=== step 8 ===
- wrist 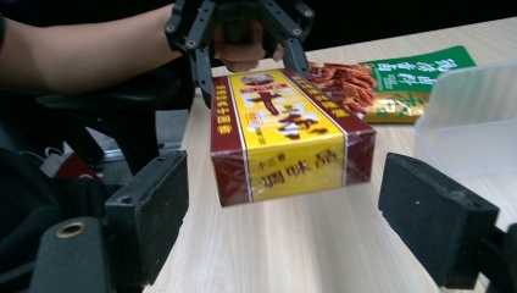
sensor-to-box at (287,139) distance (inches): 4
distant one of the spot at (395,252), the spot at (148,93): spot at (148,93)
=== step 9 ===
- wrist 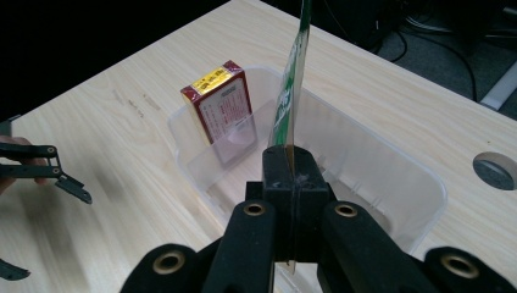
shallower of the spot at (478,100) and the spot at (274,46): spot at (274,46)
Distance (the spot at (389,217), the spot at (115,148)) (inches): 14
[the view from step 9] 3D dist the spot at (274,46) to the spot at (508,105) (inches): 50
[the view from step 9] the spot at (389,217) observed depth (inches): 11
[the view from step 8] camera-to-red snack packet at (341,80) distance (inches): 15
